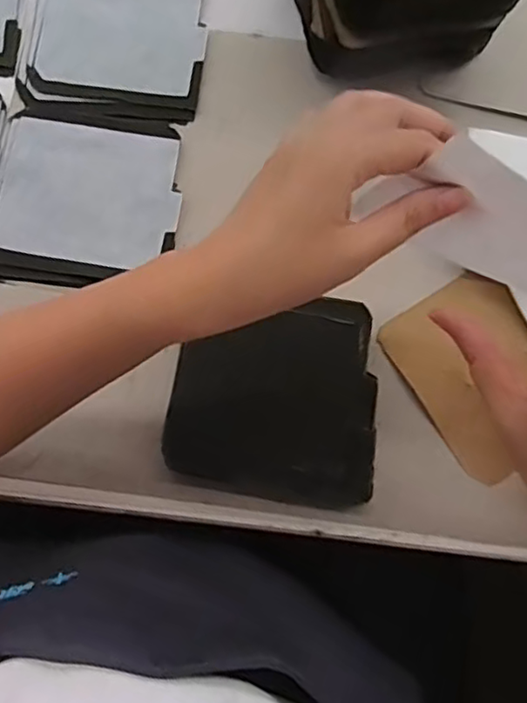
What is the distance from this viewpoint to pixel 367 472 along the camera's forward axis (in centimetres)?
42.8

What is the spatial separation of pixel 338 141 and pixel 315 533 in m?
0.270

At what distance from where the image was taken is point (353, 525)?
443mm

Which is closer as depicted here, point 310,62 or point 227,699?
point 227,699

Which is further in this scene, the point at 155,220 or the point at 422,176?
the point at 155,220

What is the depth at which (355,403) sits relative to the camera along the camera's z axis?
1.393ft

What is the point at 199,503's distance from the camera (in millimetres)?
449

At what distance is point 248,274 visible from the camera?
27.6cm

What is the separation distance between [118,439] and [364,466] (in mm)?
166

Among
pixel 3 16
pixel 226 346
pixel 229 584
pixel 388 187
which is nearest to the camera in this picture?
pixel 388 187

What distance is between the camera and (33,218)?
44.3 cm

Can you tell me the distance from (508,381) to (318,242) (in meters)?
0.108

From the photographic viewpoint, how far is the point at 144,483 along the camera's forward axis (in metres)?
0.445

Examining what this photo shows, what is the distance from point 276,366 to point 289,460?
2.36 inches

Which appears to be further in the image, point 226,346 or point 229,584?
point 226,346

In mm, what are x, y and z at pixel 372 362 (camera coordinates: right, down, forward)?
(75, 6, 455)

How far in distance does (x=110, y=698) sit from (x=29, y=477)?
191mm

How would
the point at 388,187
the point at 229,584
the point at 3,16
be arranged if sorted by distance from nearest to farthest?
the point at 388,187 < the point at 229,584 < the point at 3,16

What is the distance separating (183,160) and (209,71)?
81 mm

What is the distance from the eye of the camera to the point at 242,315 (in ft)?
0.941

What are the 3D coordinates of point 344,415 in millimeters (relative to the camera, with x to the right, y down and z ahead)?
(51, 39, 424)

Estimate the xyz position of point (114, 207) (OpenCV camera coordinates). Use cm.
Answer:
(-11.0, -10.6, 44.8)

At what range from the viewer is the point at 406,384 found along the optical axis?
0.455 meters
